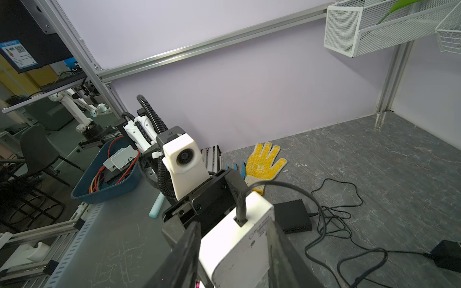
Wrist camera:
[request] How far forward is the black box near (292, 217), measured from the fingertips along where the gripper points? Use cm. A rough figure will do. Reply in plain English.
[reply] The along-axis distance from the fingertips to the black box near (292, 217) works out to 21 centimeters.
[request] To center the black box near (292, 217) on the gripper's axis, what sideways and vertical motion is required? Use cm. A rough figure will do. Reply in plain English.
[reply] The sideways and vertical offset from the gripper's axis to the black box near (292, 217) is 15 centimeters right and 26 centimeters down.
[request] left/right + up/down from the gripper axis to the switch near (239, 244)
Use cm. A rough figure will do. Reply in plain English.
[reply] To line the gripper up with the switch near (239, 244) in its own frame, it should move 1 centimeter right and 4 centimeters down.
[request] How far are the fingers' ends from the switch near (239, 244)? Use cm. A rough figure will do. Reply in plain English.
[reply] The Euclidean distance from the gripper fingertips to the switch near (239, 244) is 4 centimeters.
